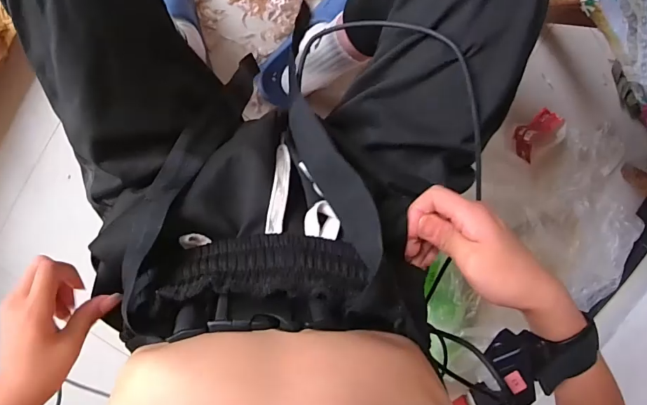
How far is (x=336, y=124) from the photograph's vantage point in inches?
15.14

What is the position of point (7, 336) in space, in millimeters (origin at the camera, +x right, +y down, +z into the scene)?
(-200, 97, 218)

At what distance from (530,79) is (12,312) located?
2.764ft

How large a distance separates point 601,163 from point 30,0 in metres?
1.031

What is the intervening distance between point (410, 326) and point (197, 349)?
0.147 metres

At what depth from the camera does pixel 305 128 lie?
1.081 feet

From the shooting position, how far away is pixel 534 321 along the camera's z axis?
0.283 meters

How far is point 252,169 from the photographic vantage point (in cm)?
31.3

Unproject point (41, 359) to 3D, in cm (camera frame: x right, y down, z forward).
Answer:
(-18.0, 11.2, 23.0)

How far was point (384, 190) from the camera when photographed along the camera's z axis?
0.336 metres

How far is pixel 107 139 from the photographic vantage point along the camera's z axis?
0.967ft

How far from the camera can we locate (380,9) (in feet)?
1.406

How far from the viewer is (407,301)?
0.301 m

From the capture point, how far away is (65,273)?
10.53 inches

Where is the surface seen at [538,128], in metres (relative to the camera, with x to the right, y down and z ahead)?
(0.421, -0.124, 0.744)

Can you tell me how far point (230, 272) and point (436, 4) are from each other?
0.887ft
